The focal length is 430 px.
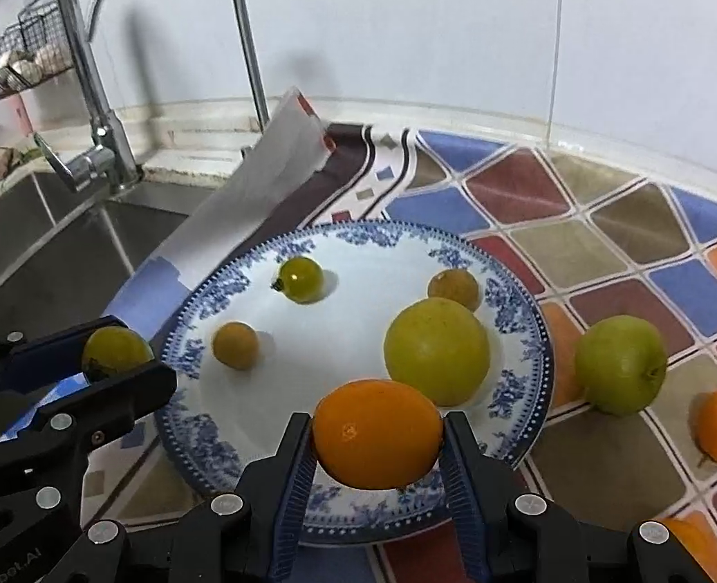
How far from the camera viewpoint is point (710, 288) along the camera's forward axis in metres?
0.241

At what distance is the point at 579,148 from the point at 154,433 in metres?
0.373

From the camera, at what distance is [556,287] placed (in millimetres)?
257

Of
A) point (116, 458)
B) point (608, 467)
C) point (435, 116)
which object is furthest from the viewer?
point (435, 116)

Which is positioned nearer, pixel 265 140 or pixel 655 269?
pixel 655 269

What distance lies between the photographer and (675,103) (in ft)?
0.793

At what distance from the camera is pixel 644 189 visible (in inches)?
10.77

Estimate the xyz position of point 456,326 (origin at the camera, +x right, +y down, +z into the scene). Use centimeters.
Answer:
(4.3, 1.5, 18.3)

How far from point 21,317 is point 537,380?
457 millimetres

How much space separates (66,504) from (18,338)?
0.087 m

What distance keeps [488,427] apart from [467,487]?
0.110m

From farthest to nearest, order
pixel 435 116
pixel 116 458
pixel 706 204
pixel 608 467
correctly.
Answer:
1. pixel 435 116
2. pixel 706 204
3. pixel 116 458
4. pixel 608 467

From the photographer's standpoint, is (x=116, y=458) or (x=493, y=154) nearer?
(x=116, y=458)

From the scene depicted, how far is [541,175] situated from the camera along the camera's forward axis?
0.316 metres

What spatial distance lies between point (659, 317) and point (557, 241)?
96mm

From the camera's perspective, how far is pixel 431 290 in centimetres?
24.2

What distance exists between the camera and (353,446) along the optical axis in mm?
103

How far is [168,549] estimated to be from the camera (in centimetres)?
6.3

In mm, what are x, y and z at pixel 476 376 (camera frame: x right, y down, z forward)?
(52, 37, 180)

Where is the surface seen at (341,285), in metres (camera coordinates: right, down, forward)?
(-0.011, -0.004, 0.273)

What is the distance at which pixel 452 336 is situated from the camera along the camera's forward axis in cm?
18.2

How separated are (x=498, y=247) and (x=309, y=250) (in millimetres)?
134
